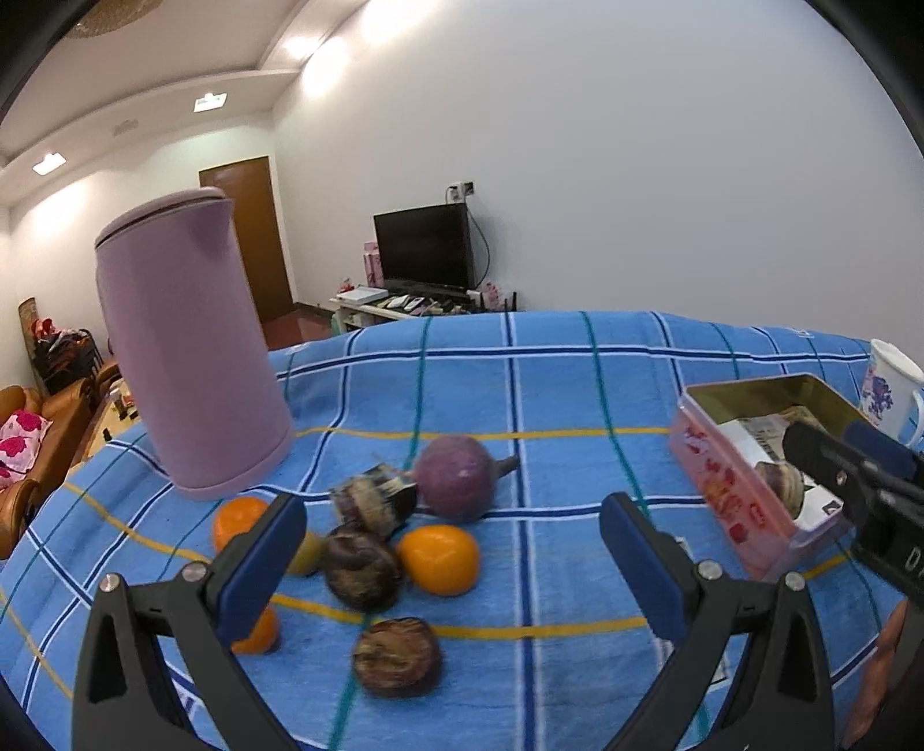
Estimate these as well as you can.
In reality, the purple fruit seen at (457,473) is 4.7 centimetres wide.
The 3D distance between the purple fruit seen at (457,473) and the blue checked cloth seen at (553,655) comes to 10.6 centimetres.
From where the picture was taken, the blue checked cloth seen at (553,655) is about 12.1 centimetres away.
